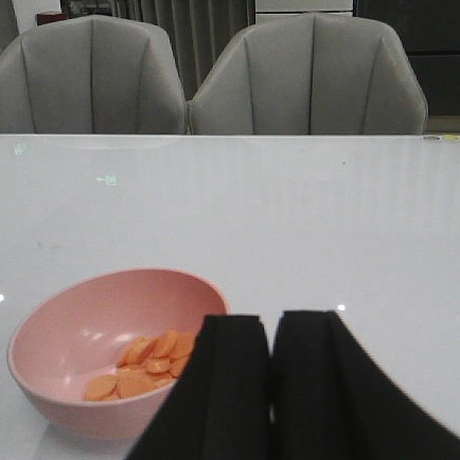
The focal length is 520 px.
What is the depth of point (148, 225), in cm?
59.1
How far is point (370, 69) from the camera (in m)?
1.080
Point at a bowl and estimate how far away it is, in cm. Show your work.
Location: (72, 339)
Opposite edges: (50, 421), (157, 268)
Apparent span = sqrt((157 - 50)^2 + (421 - 268)^2) = 187 px
True span ≈ 12.7 cm
Distance from the camera = focal length * true span / apparent span = 520 * 12.7 / 187 = 35.3 cm
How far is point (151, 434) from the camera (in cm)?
7.9
